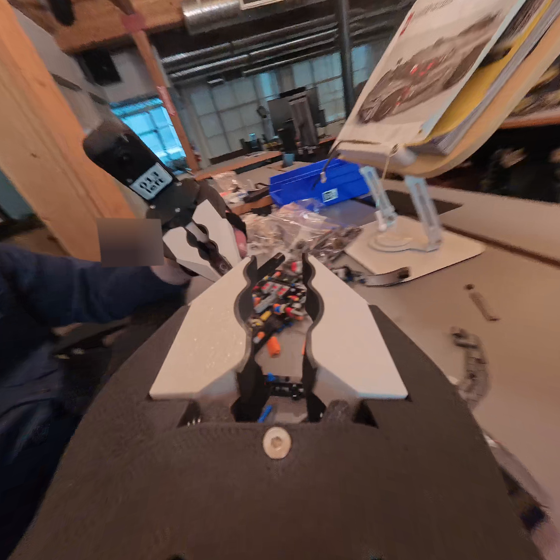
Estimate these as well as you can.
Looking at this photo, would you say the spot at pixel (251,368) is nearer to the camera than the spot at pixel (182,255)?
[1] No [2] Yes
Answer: 1
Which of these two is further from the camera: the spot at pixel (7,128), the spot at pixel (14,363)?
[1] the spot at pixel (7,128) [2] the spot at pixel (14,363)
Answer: 1
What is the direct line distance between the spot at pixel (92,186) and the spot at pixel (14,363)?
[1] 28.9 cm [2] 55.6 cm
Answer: 2
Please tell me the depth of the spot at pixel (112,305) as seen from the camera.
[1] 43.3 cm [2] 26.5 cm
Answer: 1
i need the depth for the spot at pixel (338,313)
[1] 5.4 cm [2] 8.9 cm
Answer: 2
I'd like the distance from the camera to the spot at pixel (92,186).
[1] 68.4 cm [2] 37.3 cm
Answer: 1
